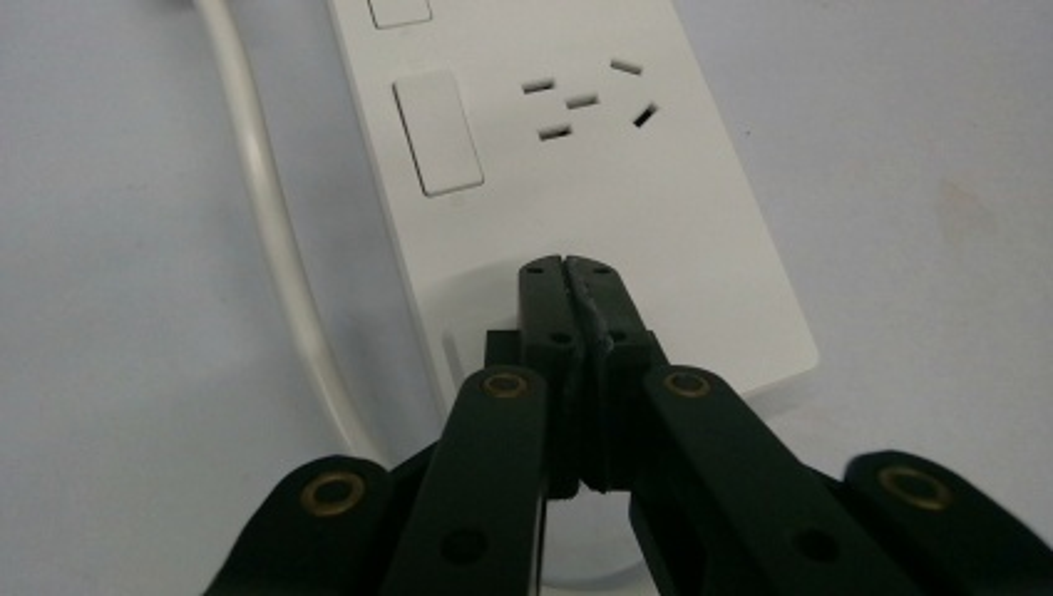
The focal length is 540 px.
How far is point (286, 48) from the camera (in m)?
0.148
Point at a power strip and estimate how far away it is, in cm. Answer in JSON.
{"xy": [622, 202], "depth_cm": 12.3}
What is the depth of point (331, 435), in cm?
12.8
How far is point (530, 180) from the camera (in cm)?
12.1
